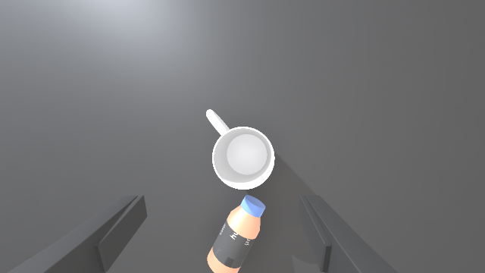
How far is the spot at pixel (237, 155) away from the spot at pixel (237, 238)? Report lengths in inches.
4.1
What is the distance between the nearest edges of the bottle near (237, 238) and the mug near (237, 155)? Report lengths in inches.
0.8
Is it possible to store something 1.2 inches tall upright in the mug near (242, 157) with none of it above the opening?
Yes
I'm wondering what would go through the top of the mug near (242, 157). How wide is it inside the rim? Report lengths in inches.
2.6
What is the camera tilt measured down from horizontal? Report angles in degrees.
84
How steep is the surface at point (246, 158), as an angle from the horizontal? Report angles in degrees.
0
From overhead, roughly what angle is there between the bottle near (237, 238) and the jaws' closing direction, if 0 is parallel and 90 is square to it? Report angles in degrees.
62
